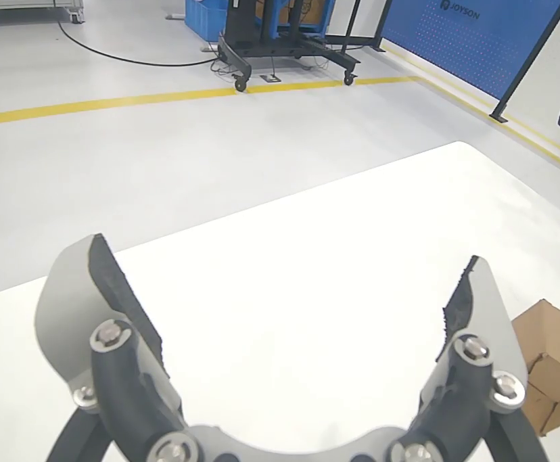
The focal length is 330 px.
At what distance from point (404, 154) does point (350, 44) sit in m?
1.981

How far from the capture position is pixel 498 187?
620 mm

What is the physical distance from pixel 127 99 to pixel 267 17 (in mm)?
1177

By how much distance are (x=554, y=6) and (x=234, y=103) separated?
2500 millimetres

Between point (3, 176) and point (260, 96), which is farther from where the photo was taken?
point (260, 96)

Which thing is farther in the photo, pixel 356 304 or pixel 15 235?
pixel 15 235

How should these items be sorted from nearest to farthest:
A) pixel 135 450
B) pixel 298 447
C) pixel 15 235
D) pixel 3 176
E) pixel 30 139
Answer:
pixel 135 450, pixel 298 447, pixel 15 235, pixel 3 176, pixel 30 139

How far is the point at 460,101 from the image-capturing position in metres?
2.893

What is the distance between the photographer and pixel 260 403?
0.871 feet

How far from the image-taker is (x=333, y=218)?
449 mm

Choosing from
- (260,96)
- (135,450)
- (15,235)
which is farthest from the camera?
(260,96)

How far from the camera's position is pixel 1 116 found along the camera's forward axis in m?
1.477

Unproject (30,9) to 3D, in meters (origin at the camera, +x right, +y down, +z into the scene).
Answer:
(-1.898, -1.684, 2.438)

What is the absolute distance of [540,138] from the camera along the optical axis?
2.572 metres

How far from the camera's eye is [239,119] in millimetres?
1835

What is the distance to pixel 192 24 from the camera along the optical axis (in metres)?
2.702

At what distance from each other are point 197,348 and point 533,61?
10.977 ft

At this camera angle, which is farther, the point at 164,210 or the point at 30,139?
the point at 30,139

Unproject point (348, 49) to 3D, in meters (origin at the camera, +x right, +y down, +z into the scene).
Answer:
(0.700, -1.851, 3.287)

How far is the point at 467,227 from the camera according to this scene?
50.8cm

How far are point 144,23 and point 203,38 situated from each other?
494 mm

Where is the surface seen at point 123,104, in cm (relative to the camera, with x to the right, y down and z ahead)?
(-81.5, -65.8, 172.5)

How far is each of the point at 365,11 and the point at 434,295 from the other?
358.1cm
